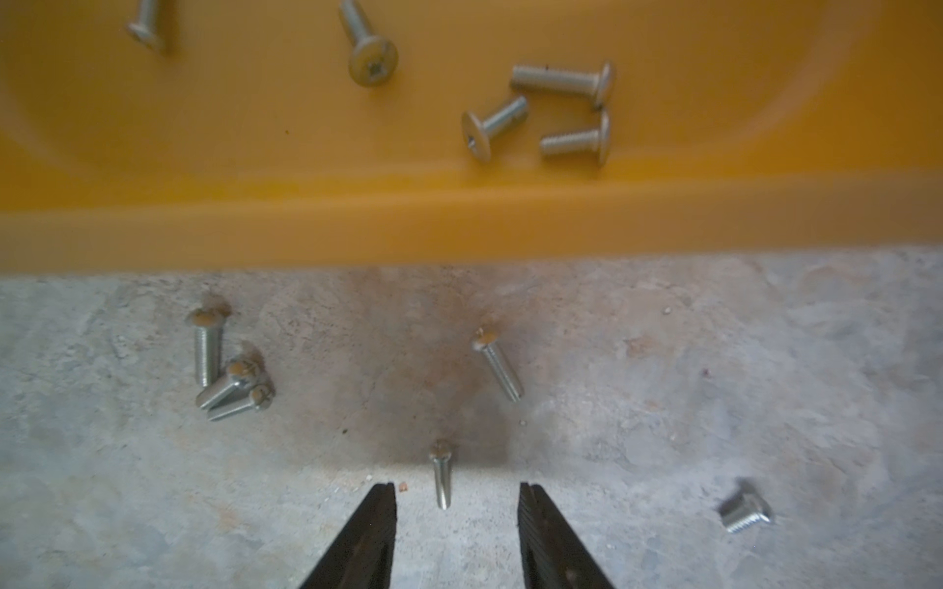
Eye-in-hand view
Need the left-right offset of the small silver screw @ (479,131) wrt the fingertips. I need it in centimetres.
0.4 cm right

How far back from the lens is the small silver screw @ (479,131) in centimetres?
7.8 cm

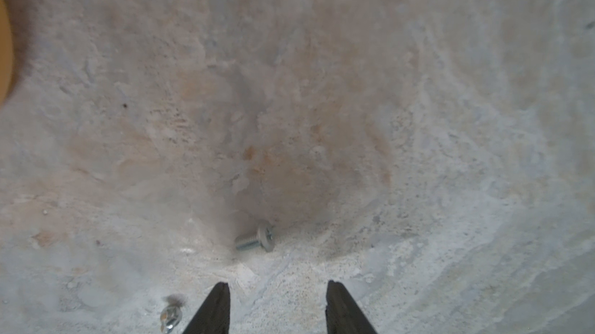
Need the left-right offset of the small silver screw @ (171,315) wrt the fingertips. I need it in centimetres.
5.2 cm left

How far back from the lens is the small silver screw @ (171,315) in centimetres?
11.7 cm

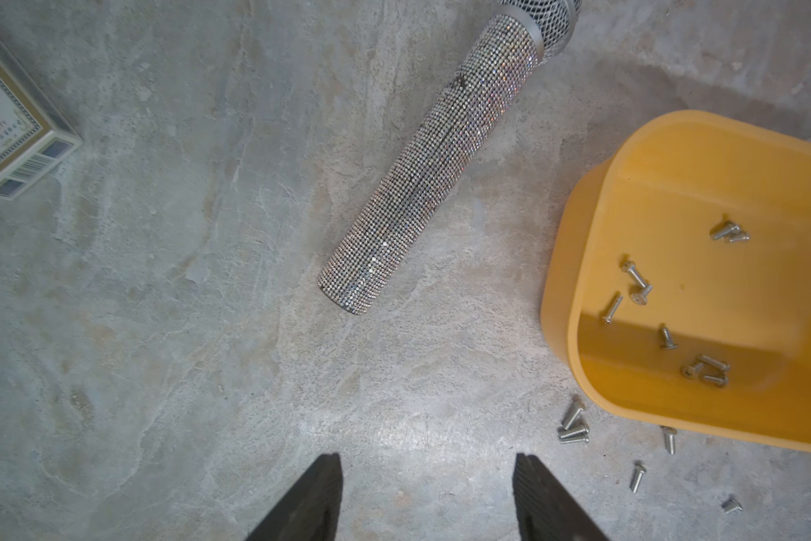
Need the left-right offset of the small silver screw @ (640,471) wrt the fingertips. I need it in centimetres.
17.4 cm right

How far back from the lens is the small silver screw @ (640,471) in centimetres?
25.7 cm

